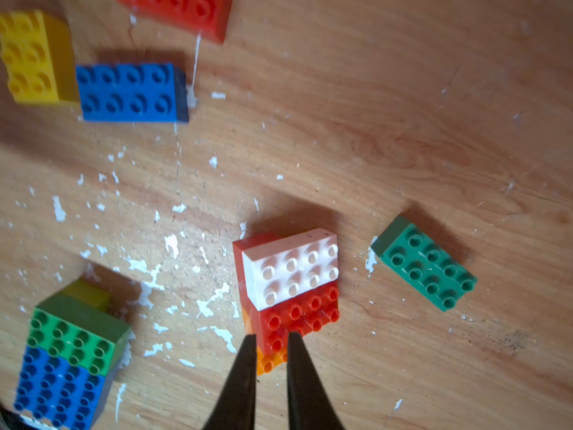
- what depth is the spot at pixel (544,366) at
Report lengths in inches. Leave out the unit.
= 8.4
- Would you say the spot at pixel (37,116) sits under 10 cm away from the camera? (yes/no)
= No.
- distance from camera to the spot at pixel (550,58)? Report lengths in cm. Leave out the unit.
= 16.2
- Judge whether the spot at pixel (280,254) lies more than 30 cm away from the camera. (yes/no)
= No.
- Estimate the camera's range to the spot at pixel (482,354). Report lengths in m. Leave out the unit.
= 0.214
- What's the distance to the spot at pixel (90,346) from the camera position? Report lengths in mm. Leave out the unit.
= 175
